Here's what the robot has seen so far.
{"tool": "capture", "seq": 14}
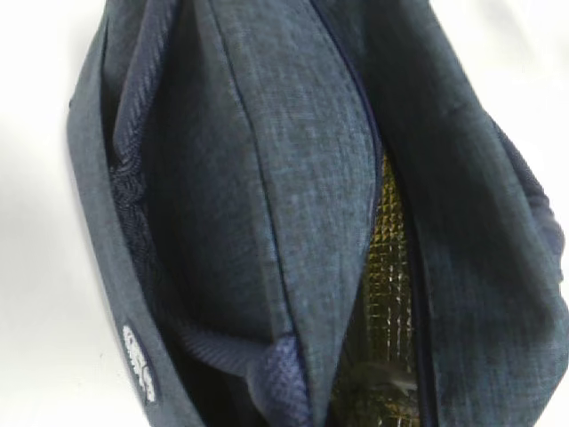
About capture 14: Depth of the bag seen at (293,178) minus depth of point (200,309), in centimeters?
-4.4 cm
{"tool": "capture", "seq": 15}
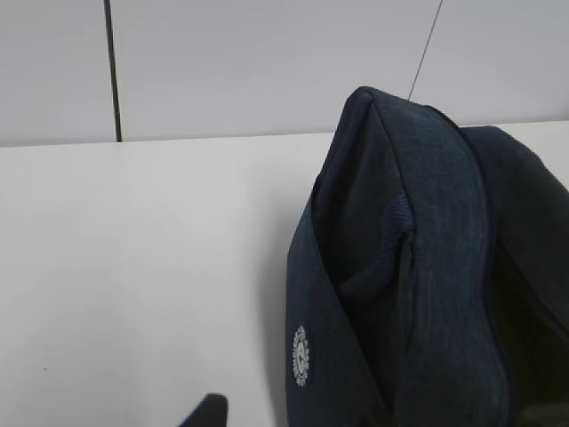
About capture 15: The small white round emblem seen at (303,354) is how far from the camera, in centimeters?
25.7 cm
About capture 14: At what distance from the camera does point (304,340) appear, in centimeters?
9.6 cm
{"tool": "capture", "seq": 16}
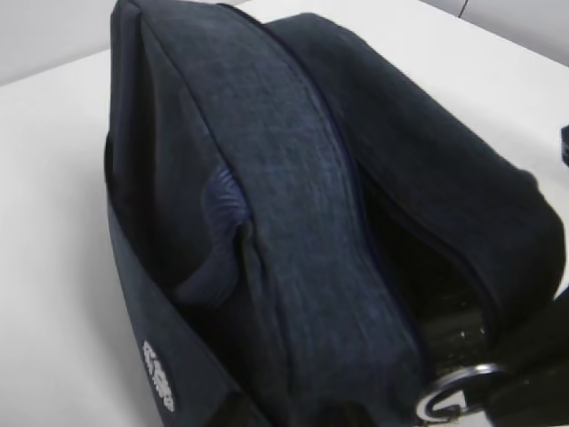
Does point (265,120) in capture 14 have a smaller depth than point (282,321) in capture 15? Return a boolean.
True
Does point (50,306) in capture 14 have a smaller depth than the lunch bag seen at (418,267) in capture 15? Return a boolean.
False
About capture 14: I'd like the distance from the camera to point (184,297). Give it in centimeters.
15.9 cm
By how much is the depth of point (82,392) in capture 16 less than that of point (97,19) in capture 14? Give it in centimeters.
5.3 cm
